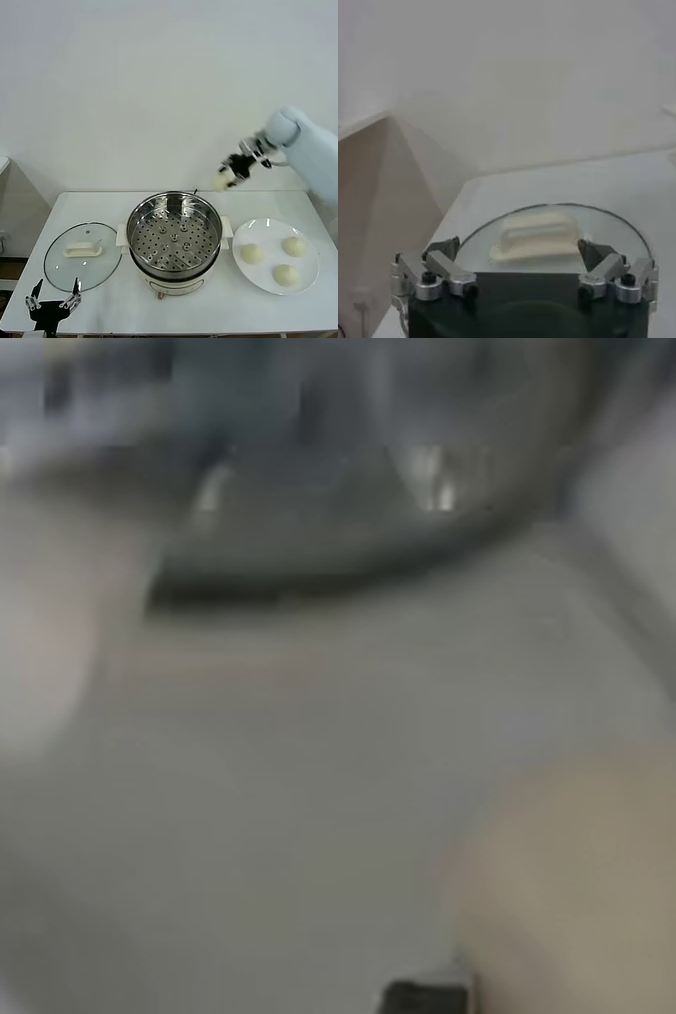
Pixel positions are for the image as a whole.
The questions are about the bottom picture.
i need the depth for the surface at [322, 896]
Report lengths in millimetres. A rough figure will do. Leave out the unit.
427
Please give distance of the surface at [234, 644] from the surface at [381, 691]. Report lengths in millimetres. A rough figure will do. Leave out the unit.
50
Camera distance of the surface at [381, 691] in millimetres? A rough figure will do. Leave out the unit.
443
